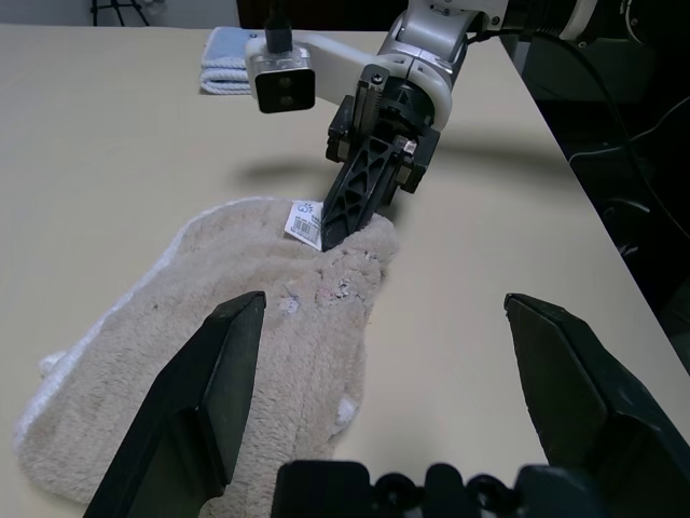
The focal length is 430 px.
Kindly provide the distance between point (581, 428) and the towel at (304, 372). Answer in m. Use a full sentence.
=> A straight line from point (581, 428) to the towel at (304, 372) would be 0.146 m long.
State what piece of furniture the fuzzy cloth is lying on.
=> The fuzzy cloth is lying on a table.
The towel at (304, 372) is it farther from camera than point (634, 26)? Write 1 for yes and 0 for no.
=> 0
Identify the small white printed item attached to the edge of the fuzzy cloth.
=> A fabric tag with a barcode
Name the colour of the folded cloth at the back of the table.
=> The folded cloth at the back is light blue.
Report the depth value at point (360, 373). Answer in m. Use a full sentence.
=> In this image, the depth of point (360, 373) is roughly 0.218 m.
